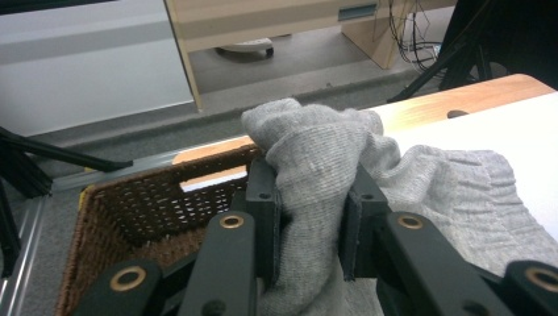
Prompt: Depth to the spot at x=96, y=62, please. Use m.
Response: About 1.228 meters

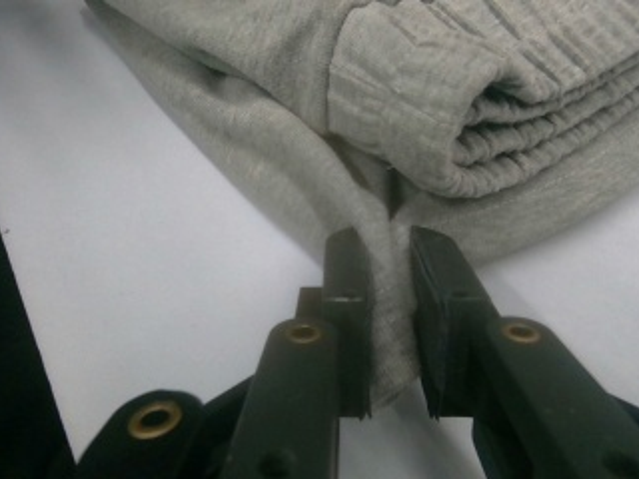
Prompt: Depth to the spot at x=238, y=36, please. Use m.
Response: About 0.149 meters

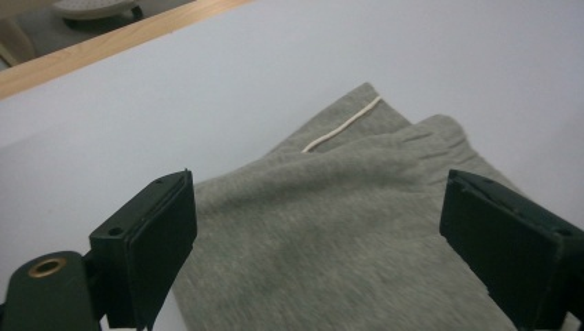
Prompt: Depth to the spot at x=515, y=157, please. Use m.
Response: About 0.207 meters

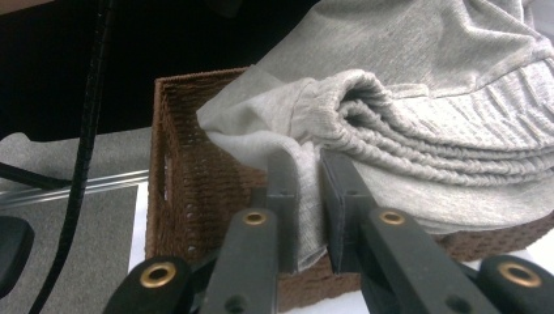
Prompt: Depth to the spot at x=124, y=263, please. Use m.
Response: About 0.996 meters

